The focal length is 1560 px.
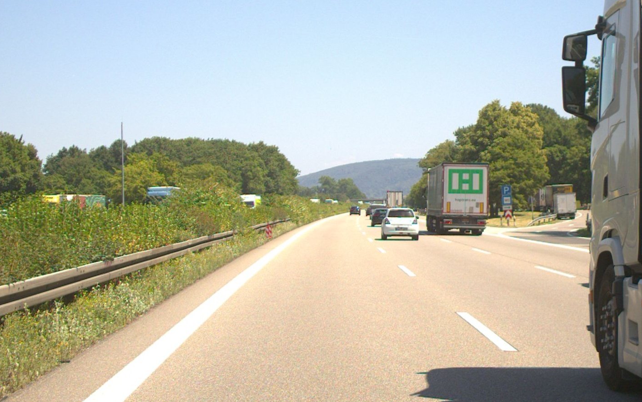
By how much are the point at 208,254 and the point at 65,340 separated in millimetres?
19009

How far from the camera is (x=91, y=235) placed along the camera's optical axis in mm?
22483

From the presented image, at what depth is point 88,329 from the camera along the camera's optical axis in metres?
16.5

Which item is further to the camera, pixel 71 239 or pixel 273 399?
pixel 71 239

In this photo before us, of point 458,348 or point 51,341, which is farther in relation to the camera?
point 458,348

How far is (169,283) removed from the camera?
2605 centimetres

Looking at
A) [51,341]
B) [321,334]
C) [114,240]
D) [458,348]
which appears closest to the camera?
[51,341]

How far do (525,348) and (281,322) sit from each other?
4.53 metres

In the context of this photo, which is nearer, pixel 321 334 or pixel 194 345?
pixel 194 345

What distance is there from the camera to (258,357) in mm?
15548

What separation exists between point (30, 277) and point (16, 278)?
0.31 meters

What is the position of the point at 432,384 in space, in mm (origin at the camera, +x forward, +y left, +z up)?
(13308, -955, -1557)

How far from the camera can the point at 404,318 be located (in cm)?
2121

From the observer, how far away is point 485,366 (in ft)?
48.7

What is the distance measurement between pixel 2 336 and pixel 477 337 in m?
5.99

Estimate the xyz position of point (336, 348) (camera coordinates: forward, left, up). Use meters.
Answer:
(16.57, -0.17, -1.56)

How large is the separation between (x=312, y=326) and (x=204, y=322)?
144 cm

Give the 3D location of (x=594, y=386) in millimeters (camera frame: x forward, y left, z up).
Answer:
(13295, -2344, -1574)

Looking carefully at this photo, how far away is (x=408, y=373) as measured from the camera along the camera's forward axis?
14234mm

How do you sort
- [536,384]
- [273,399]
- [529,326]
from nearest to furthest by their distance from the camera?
[273,399] < [536,384] < [529,326]

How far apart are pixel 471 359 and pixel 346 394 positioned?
10.6 feet

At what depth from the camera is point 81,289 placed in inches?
749

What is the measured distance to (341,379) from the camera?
1364cm
